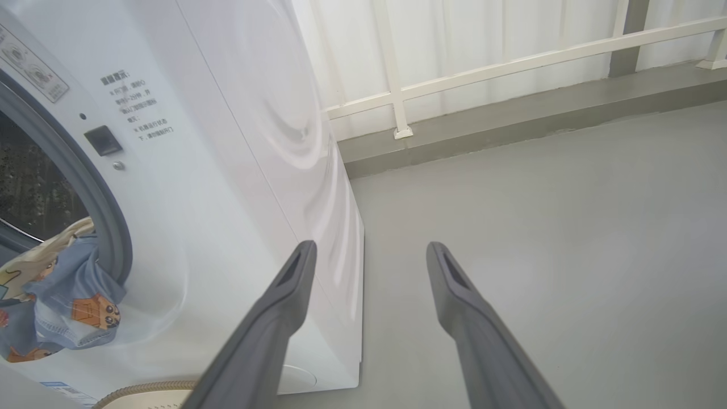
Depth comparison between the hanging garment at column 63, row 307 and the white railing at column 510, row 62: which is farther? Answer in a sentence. Comparing how far the hanging garment at column 63, row 307 and the white railing at column 510, row 62 are from the camera, the farther is the white railing.
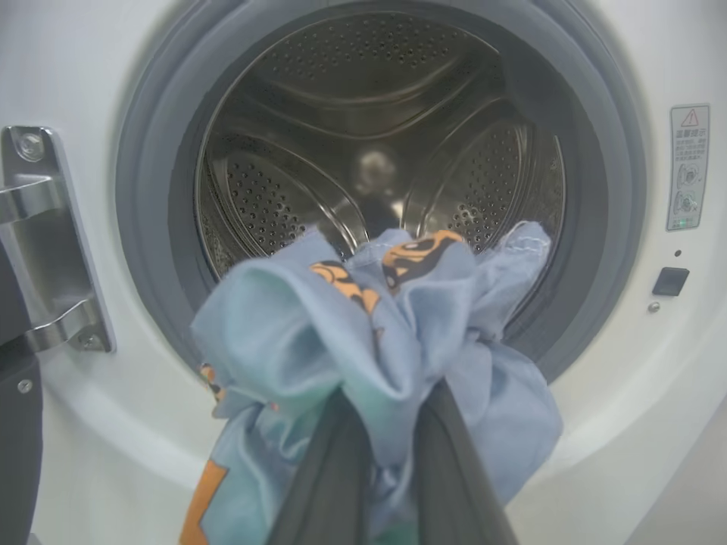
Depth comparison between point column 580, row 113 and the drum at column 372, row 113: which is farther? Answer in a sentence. Comparing how far point column 580, row 113 and the drum at column 372, row 113 are from the camera, the farther is the drum at column 372, row 113.
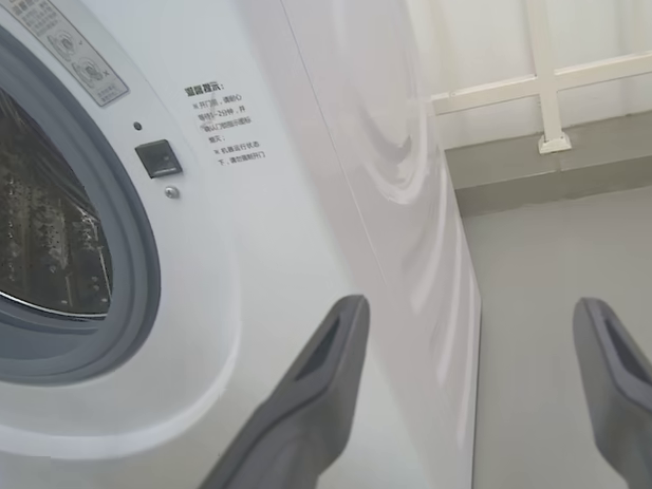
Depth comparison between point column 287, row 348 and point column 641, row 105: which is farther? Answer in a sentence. Comparing how far point column 287, row 348 and point column 641, row 105 are from the camera, the farther is point column 641, row 105.
